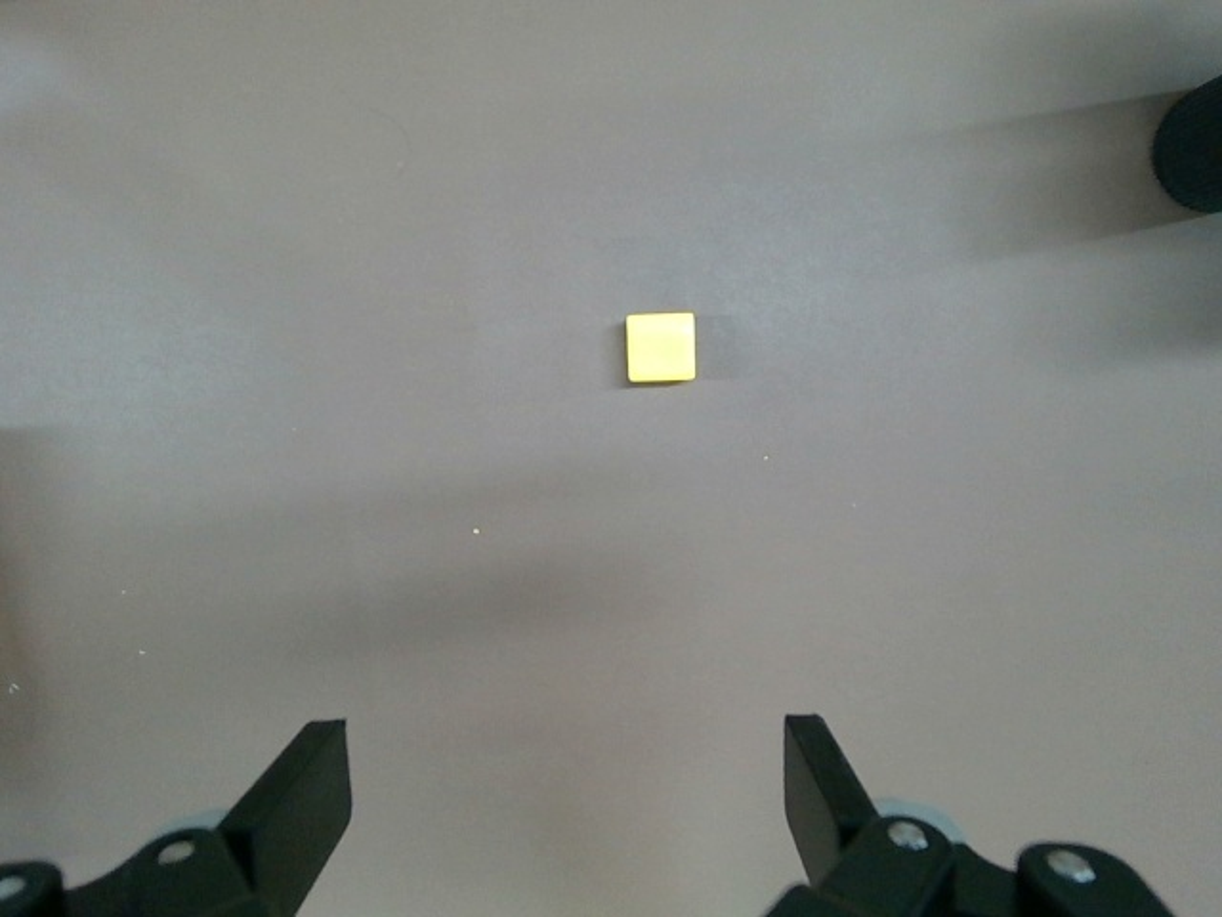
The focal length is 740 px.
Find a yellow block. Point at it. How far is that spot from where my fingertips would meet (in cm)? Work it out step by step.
Where the fingertips would meet: pixel (567, 730), depth ≈ 16.4 cm
Yellow block: pixel (663, 335), depth ≈ 55.1 cm
Ahead = object depth − fingertip depth = 55.1 − 16.4 = 38.7 cm
Right of the fingertips ≈ 4.6 cm
Down from the fingertips ≈ -15.4 cm
Distance = √(ahead² + right² + down²) = √(38.7² + 4.6² + (-15.4)²) = 41.9 cm
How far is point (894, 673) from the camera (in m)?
0.619
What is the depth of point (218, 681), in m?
0.639
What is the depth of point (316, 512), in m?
0.617
